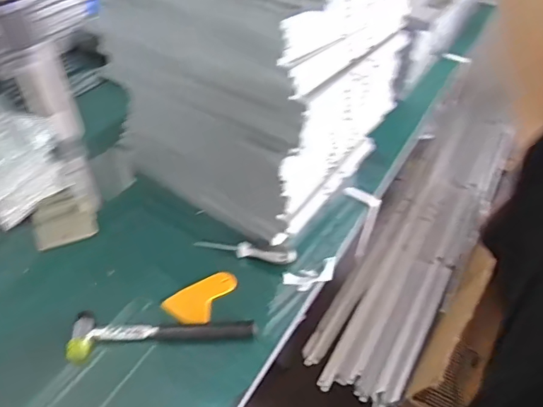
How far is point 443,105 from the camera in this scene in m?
1.457

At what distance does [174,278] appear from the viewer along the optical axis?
40.13 inches

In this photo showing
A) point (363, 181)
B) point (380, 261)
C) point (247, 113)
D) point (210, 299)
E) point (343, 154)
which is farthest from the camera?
point (363, 181)

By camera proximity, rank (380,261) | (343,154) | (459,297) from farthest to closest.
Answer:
(380,261), (459,297), (343,154)

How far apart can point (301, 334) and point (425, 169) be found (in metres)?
0.534

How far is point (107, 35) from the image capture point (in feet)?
2.222

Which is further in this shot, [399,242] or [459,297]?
[399,242]

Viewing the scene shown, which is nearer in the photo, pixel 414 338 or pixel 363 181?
pixel 414 338

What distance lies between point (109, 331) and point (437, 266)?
0.652 metres

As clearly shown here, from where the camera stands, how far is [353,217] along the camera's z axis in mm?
907

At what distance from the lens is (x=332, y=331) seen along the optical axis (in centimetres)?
86.9

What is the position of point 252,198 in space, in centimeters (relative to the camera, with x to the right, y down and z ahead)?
(-3.0, -0.8, 71.5)

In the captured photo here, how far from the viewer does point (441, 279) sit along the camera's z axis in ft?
3.140

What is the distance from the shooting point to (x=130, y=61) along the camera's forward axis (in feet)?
2.288

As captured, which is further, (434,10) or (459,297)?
(434,10)

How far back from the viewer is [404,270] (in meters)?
0.993

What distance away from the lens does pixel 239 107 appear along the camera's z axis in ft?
2.008

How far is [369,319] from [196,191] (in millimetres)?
408

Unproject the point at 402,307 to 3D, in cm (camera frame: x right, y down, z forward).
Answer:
(25.3, 20.0, 92.9)

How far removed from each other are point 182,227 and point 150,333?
0.364 meters

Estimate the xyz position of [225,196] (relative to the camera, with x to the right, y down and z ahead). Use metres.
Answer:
(-0.075, -0.012, 0.763)

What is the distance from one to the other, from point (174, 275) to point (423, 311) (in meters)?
0.511

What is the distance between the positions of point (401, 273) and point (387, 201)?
19.5cm
